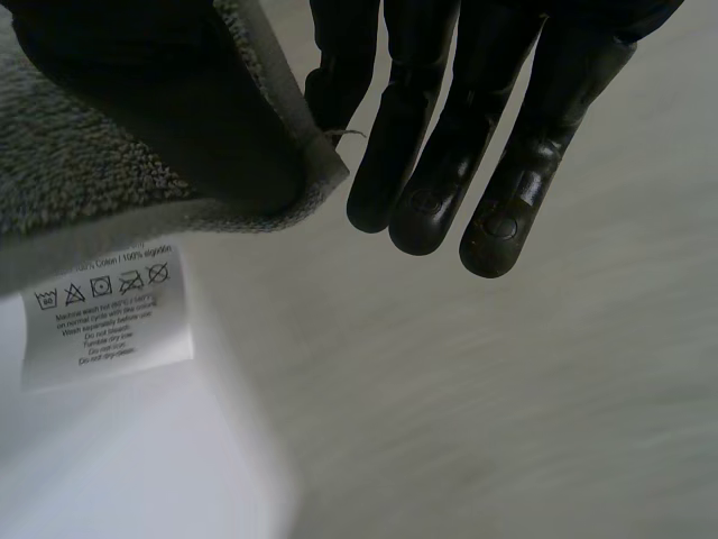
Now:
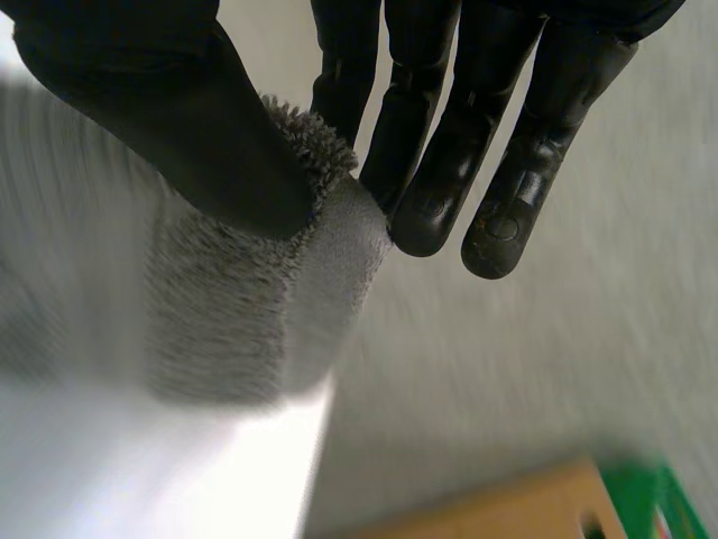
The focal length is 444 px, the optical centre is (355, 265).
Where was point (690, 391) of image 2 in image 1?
out of view
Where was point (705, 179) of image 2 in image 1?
[650, 468]
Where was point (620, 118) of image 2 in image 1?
[569, 396]
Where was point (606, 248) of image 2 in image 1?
[553, 516]
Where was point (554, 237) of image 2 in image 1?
[501, 494]
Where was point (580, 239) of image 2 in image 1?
[527, 502]
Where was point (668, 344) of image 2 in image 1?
out of view
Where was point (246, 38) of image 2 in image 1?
[233, 262]
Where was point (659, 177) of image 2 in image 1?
[605, 458]
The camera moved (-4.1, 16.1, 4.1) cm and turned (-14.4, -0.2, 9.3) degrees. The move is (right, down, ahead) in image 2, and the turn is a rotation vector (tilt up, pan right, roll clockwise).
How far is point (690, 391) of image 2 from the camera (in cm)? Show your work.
Match in image 1: out of view, so can't triangulate
Estimated depth ≈ 70.7 cm
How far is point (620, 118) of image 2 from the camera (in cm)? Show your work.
Match in image 1: (569, 396)
Lens distortion: small
Corrected for the turn = (569, 396) rotated by (14.4, 0.2, -9.3) degrees = (573, 247)
Parallax in y = 247 - 118 = 129 px
Pixels from centre = 247 - 265 = -18 px
Depth = (focal length × move down - pixels from centre × move ahead) / parallax = (444 × 16.1 - (-18) × 4.1) / 129 = (7148.4 - (-73.8)) / 129 = 7222.2 / 129 = 56.0 cm
